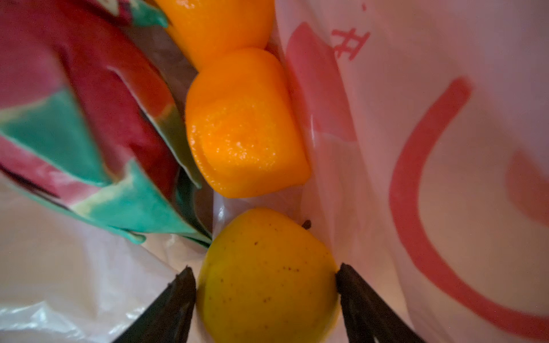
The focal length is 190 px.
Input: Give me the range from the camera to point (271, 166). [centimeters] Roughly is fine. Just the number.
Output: 9
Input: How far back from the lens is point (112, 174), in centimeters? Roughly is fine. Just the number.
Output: 8
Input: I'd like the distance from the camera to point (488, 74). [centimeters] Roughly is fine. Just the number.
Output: 14
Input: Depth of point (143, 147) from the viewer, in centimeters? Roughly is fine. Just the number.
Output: 9
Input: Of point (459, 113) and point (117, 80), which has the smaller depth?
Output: point (117, 80)
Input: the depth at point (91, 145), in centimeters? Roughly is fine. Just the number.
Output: 7
